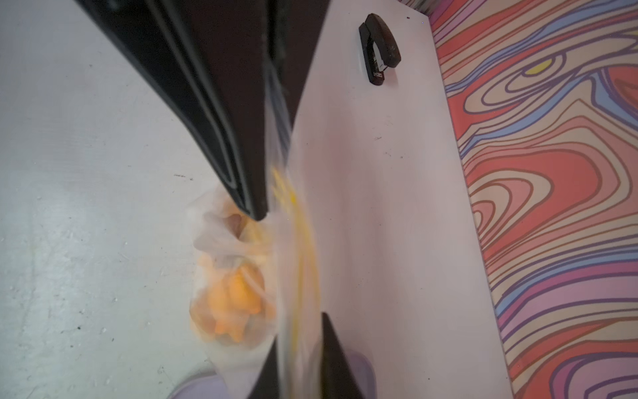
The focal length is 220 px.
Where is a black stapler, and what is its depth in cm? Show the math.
Location: (379, 48)
Edges: (363, 52), (397, 44)
Span in pixels = sqrt((397 - 363)**2 + (52 - 44)**2) = 35 px
Actual span ~ 5.5 cm
Depth = focal length * actual span / span in pixels = 220 * 5.5 / 35 = 34.6 cm
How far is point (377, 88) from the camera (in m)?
0.383
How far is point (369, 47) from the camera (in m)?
0.379
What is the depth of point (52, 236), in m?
0.179
